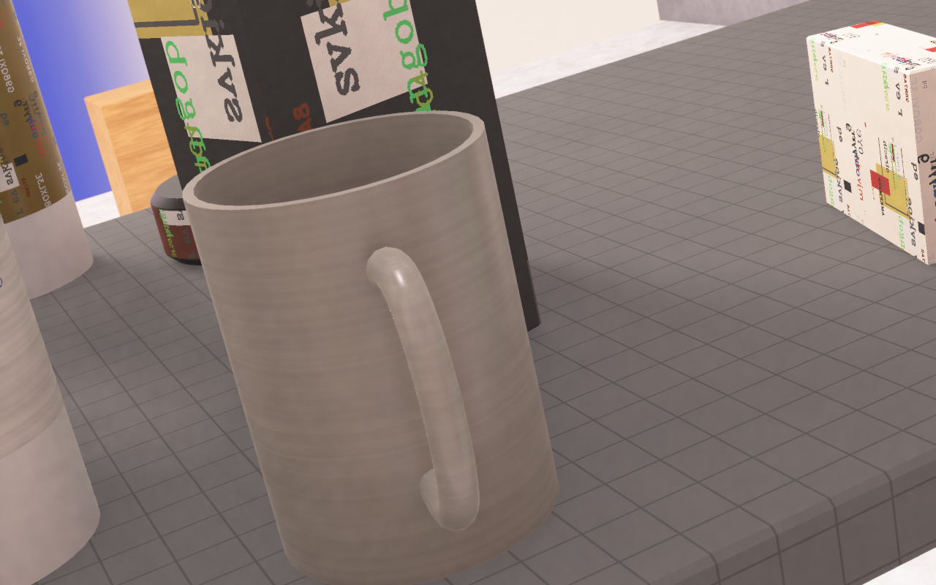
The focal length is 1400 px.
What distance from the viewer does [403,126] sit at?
0.402m

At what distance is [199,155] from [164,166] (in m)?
3.214

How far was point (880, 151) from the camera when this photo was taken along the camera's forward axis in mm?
512

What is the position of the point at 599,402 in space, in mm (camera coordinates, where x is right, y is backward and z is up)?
(42, -448, -35)

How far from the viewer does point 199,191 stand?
0.375 m

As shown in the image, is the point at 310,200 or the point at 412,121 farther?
the point at 412,121

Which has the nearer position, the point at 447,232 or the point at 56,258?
the point at 447,232

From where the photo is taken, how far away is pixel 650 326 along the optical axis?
1.634 feet

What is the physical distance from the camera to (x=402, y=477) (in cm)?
35.7

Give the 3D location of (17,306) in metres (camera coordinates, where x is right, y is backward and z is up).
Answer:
(-0.132, -0.410, -0.004)

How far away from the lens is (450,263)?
1.141ft

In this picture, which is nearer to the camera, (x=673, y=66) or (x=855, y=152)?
(x=855, y=152)

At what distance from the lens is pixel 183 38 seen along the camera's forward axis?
447 mm

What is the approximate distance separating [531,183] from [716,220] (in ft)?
0.444

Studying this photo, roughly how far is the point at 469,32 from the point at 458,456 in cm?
20.5

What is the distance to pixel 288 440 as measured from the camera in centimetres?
36.3
